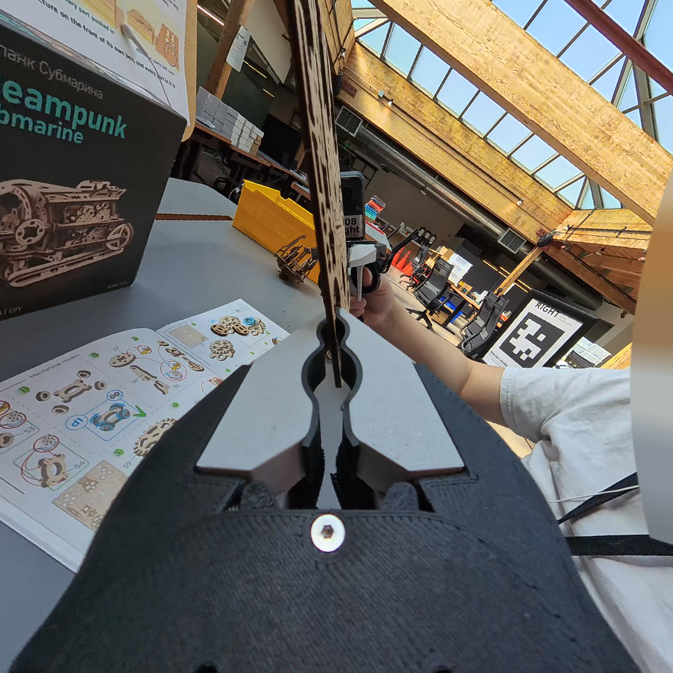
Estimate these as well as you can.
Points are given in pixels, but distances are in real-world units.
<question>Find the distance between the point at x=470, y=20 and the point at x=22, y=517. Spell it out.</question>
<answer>five thousand twenty-nine millimetres</answer>
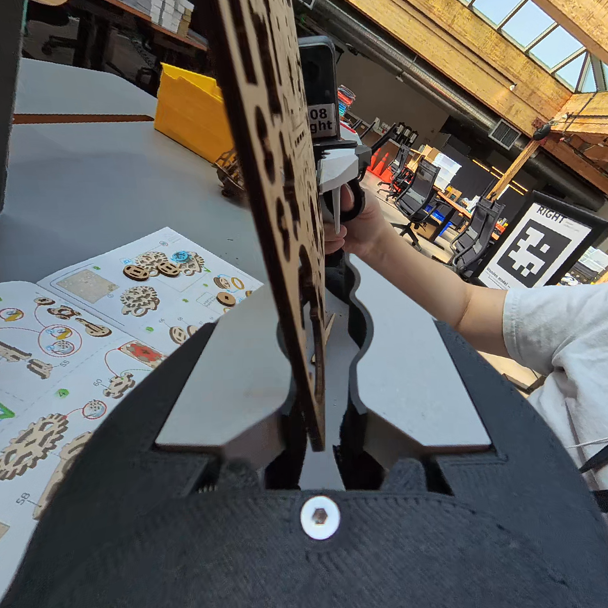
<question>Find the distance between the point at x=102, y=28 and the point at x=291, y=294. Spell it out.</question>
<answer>three thousand five hundred twenty-nine millimetres</answer>
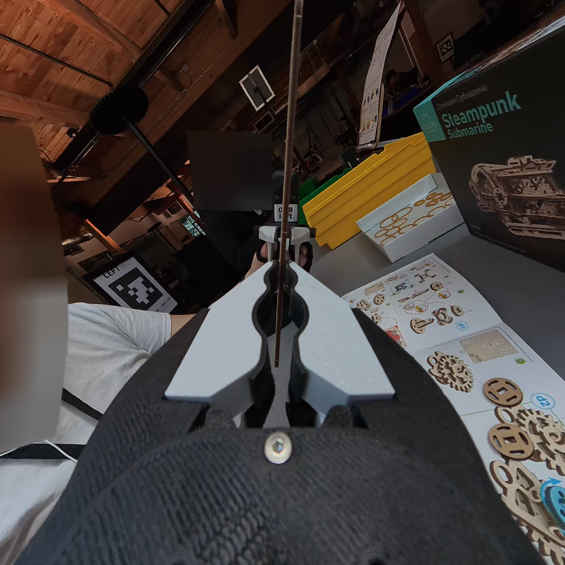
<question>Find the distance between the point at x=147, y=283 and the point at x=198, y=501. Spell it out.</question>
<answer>one thousand sixty-three millimetres</answer>
